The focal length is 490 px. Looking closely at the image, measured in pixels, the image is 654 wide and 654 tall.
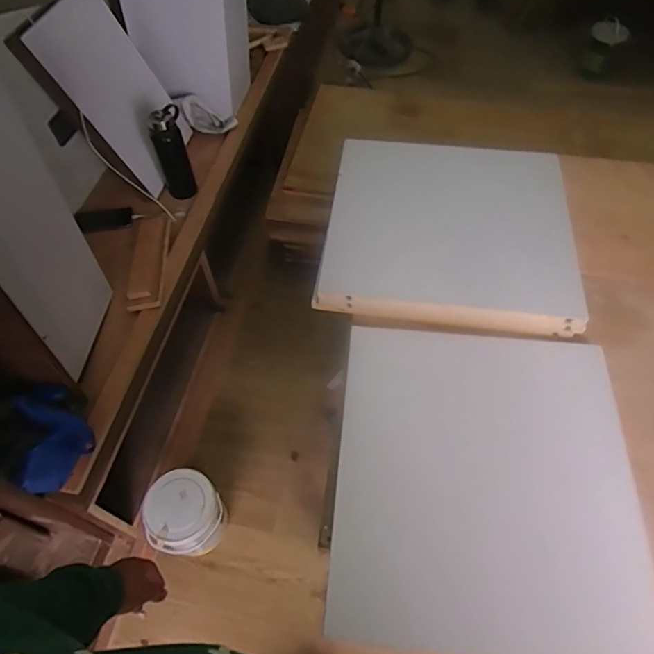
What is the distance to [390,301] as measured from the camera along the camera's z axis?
37.34 inches

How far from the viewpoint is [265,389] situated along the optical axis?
160.3 centimetres

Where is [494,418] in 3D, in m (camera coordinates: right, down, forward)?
(0.291, 0.159, 0.864)

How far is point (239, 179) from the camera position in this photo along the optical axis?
168.3 cm

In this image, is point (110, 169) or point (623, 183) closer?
point (623, 183)

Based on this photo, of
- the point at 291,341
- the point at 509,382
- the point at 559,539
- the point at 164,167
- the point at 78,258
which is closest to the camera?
the point at 559,539

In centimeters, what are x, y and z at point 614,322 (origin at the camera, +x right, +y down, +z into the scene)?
(55.2, -1.0, 94.6)

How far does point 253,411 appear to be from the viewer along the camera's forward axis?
156.6 centimetres

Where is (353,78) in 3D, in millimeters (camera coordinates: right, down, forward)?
(131, -1257, 2438)

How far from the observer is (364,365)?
0.918m

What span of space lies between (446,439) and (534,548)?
0.674ft

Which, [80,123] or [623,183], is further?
[80,123]

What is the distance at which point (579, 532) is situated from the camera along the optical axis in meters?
0.758

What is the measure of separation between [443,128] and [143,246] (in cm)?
108.1

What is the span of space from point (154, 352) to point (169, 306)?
0.131 metres

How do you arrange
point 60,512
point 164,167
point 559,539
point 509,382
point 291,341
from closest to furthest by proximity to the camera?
point 559,539 → point 509,382 → point 60,512 → point 164,167 → point 291,341

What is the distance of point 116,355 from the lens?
47.26 inches

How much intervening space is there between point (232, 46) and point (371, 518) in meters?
1.427

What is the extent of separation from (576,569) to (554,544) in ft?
0.136

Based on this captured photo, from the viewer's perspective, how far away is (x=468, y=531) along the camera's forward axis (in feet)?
2.650

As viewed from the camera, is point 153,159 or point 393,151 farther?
point 153,159

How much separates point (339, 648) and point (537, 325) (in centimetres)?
88.6

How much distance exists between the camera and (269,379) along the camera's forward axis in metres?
1.627
